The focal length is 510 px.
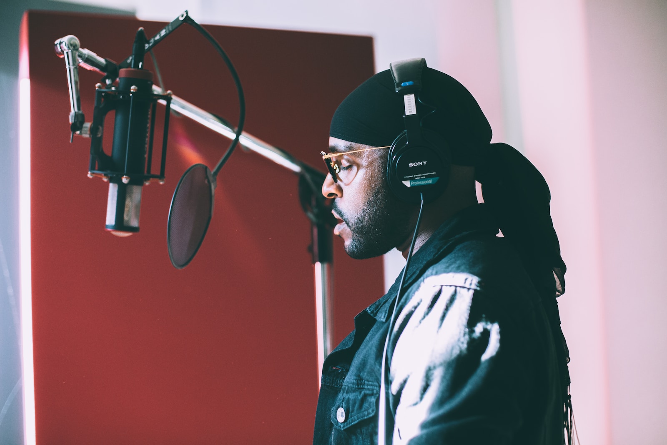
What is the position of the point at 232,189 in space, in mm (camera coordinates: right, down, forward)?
(-330, -109, 1665)

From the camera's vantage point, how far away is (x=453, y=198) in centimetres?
87

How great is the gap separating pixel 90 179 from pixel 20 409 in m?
0.68

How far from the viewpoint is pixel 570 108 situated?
172cm

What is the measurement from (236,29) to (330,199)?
0.72 metres

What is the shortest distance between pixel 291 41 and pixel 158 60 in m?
0.45

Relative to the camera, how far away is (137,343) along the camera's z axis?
1.53 m

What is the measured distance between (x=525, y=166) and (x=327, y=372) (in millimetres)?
507

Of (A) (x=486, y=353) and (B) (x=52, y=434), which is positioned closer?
(A) (x=486, y=353)

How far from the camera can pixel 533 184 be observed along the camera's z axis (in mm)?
882

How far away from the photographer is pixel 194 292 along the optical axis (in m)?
1.59

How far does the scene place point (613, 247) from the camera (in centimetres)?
166

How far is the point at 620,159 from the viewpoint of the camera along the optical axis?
5.44ft

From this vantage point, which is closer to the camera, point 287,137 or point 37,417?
point 37,417

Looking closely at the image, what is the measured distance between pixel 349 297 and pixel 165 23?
1.09 m

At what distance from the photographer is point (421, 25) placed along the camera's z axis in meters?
1.90

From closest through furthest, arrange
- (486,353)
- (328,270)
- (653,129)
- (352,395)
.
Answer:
(486,353)
(352,395)
(328,270)
(653,129)

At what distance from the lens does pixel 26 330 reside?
1436 millimetres

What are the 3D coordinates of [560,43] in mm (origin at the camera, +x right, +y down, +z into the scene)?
(784, -616, 1756)

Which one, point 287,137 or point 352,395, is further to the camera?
point 287,137

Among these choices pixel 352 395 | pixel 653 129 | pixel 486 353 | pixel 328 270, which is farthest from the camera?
pixel 653 129

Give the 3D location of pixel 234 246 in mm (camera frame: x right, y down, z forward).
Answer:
(-322, 77, 1646)

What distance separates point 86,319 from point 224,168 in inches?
24.2
